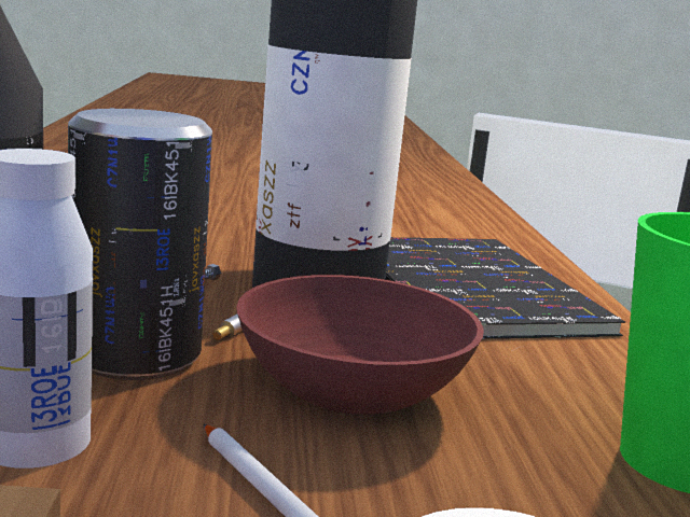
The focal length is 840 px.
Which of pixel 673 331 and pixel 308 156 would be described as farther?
pixel 308 156

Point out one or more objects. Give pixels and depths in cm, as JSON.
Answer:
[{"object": "bottle", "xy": [43, 311], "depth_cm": 30.6}, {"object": "book", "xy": [498, 288], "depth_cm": 56.6}, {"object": "can", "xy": [143, 236], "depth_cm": 37.9}, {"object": "bowl", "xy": [358, 334], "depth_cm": 45.2}]

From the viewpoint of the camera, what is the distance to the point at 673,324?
13.16 inches

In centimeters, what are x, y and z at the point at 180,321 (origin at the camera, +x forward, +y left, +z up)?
(40.2, 7.9, -3.0)

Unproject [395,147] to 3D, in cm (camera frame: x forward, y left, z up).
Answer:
(51.3, -3.1, 6.8)

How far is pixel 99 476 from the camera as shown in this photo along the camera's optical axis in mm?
321

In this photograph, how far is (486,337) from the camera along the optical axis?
1.642 ft

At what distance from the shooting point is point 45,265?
0.301m

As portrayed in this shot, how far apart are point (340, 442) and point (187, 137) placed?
0.151 m

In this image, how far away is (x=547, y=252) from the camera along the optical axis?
709 millimetres

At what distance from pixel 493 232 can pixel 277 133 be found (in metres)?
0.317

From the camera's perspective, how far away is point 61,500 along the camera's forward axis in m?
0.304

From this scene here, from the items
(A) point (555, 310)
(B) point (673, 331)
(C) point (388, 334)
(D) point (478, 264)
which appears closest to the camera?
(B) point (673, 331)

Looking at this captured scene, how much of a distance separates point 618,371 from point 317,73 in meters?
0.240

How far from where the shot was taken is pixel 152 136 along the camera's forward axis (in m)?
0.367

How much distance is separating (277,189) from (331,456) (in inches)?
7.99

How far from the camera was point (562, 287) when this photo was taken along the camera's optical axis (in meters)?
0.583

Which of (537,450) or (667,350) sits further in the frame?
(537,450)
